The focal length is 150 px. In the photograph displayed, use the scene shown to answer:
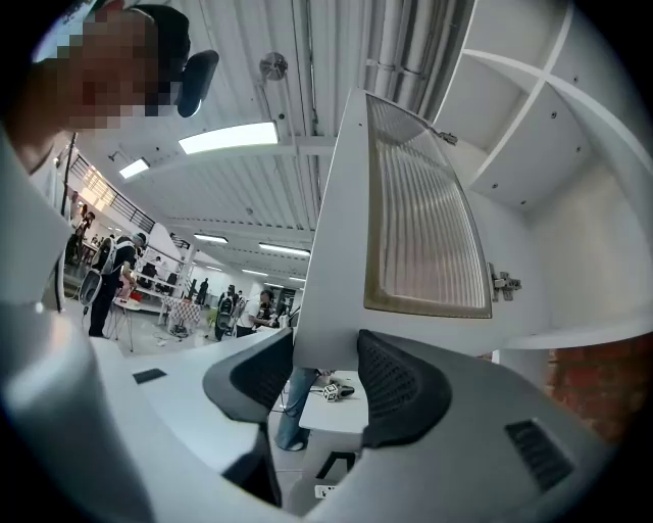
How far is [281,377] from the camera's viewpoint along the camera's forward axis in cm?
7.5

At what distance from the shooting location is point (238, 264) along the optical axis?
4125 millimetres

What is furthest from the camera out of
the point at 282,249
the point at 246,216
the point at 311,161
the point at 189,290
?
the point at 189,290

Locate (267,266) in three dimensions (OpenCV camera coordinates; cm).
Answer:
(-159.4, 26.7, 406.9)

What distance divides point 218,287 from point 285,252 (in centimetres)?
247.6

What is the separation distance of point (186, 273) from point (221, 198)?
3391mm

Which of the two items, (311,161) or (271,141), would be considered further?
(311,161)

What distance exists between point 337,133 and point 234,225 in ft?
9.816

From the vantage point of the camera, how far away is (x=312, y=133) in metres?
1.338

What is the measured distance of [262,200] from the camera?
2.425m

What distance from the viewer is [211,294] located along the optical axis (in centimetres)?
391.8

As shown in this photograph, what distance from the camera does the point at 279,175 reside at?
1895 mm

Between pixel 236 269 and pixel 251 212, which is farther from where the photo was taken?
pixel 236 269

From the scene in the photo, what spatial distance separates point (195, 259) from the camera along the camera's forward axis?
4.019m

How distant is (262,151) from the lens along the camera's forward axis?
1.362m

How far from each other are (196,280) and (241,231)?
2.658m

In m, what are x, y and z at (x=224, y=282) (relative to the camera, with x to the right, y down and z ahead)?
(-2.994, 0.774, 4.069)
